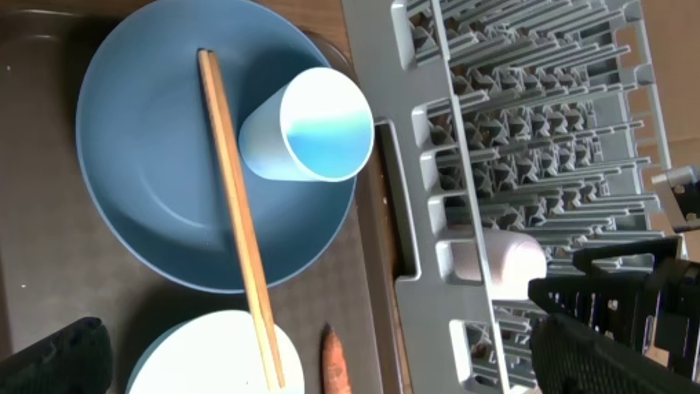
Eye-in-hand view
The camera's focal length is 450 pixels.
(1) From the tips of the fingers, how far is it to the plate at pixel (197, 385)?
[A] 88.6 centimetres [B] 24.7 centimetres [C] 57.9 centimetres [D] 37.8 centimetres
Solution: [B] 24.7 centimetres
